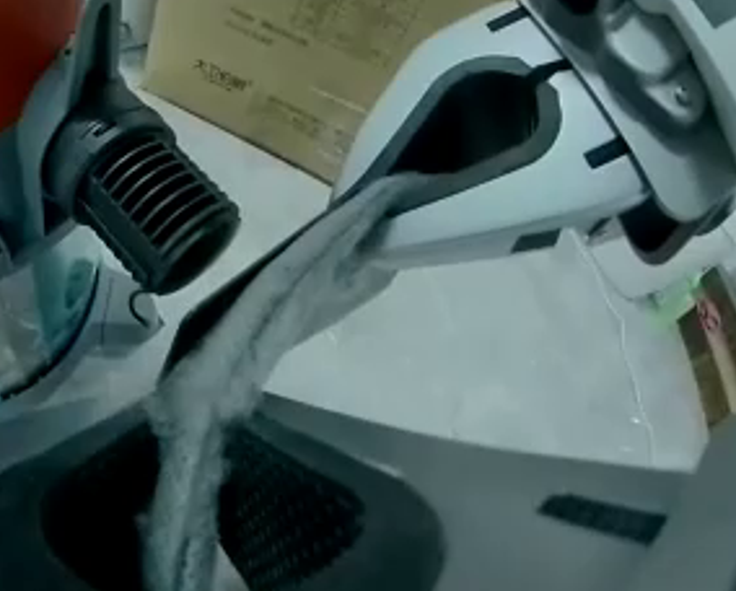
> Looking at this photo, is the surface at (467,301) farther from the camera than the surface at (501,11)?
Yep
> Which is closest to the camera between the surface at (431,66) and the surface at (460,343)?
The surface at (431,66) is in front.
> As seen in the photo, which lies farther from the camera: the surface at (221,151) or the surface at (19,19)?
The surface at (221,151), it's more distant.
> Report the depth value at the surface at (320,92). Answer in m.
Around 0.650 m.
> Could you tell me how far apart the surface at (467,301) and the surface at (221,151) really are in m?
They're about 0.593 m apart.
